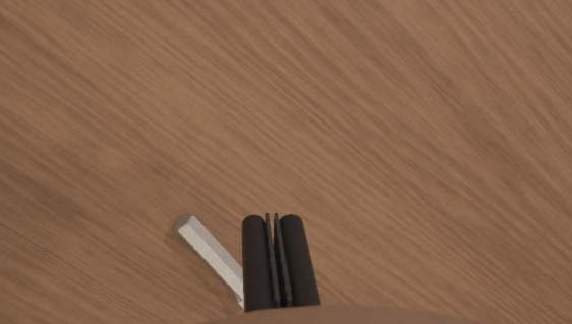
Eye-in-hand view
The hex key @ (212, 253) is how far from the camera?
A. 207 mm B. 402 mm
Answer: A
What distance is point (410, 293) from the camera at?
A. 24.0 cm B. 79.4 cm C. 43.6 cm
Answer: A
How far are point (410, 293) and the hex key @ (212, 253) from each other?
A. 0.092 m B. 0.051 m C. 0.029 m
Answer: A
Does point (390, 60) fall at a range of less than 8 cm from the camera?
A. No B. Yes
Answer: A
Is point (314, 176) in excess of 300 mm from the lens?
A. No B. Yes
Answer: A
